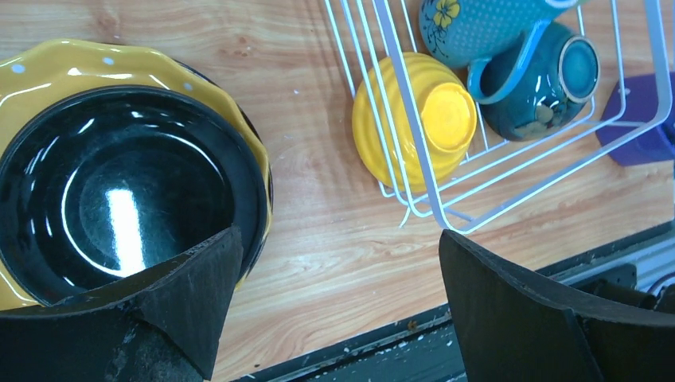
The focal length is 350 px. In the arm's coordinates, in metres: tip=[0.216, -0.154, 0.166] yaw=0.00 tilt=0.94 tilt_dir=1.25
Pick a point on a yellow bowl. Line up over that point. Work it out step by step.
Yellow bowl: pixel (446, 107)
Going straight down, the gripper lands at: (275, 214)
Offset right in the picture ≈ 0.125 m
Offset up in the picture ≈ 0.086 m
Picture right, in the arm's axes = (cos(yaw), sin(yaw)) = (cos(0.00), sin(0.00)) = (1.000, 0.000)
Picture up, in the arm's axes = (-sin(yaw), cos(yaw)) = (0.000, 1.000)
Move = offset right × picture right + offset up × picture up = 0.125 × (1.000, 0.000) + 0.086 × (0.000, 1.000) = (0.125, 0.086) m
New position = tip + move = (0.216, -0.154) + (0.125, 0.086) = (0.341, -0.068) m
Distance to move = √(0.125² + 0.086²) = 0.152 m
Lined up already (within 0.02 m)? 0.152 ≥ 0.02, so no
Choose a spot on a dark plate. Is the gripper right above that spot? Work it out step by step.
Dark plate: pixel (132, 177)
Going straight down, the gripper lands at: (275, 214)
Offset right in the picture ≈ -0.095 m
Offset up in the picture ≈ 0.025 m
Picture right, in the arm's axes = (cos(yaw), sin(yaw)) = (cos(0.00), sin(0.00)) = (1.000, 0.000)
Picture up, in the arm's axes = (-sin(yaw), cos(yaw)) = (0.000, 1.000)
Move = offset right × picture right + offset up × picture up = -0.095 × (1.000, 0.000) + 0.025 × (0.000, 1.000) = (-0.095, 0.025) m
New position = tip + move = (0.216, -0.154) + (-0.095, 0.025) = (0.121, -0.129) m
Distance to move = √((-0.095)² + 0.025²) = 0.098 m
Lined up (within 0.02 m)? 0.098 ≥ 0.02, so no
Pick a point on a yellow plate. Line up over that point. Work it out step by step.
Yellow plate: pixel (64, 68)
Going straight down, the gripper lands at: (275, 214)
Offset right in the picture ≈ -0.132 m
Offset up in the picture ≈ 0.090 m
Picture right, in the arm's axes = (cos(yaw), sin(yaw)) = (cos(0.00), sin(0.00)) = (1.000, 0.000)
Picture up, in the arm's axes = (-sin(yaw), cos(yaw)) = (0.000, 1.000)
Move = offset right × picture right + offset up × picture up = -0.132 × (1.000, 0.000) + 0.090 × (0.000, 1.000) = (-0.132, 0.090) m
New position = tip + move = (0.216, -0.154) + (-0.132, 0.090) = (0.084, -0.064) m
Distance to move = √((-0.132)² + 0.090²) = 0.160 m
Lined up already (within 0.02 m)? 0.160 ≥ 0.02, so no
